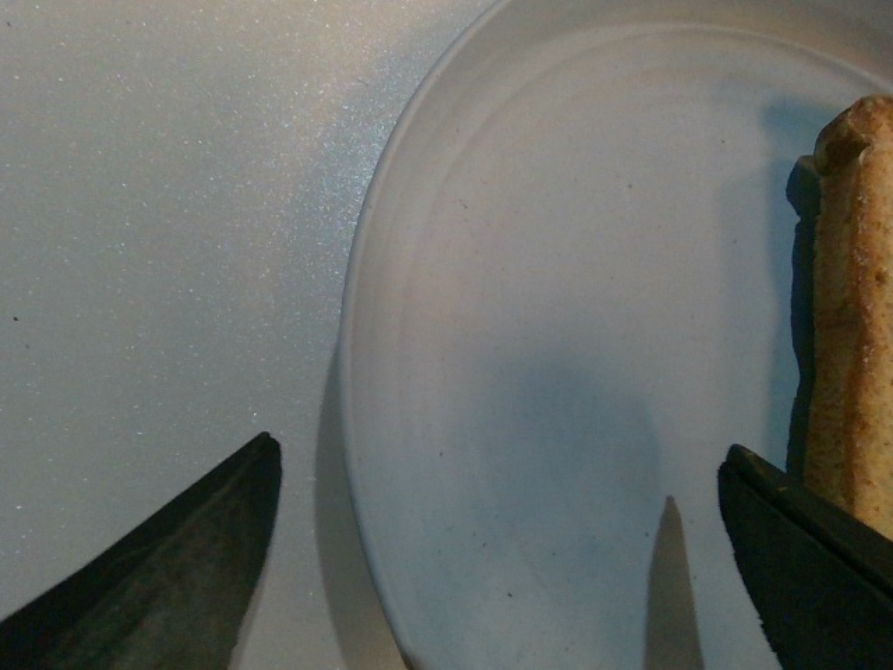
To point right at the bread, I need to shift 7 cm right and 0 cm down.
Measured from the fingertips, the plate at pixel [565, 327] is 3 cm away.
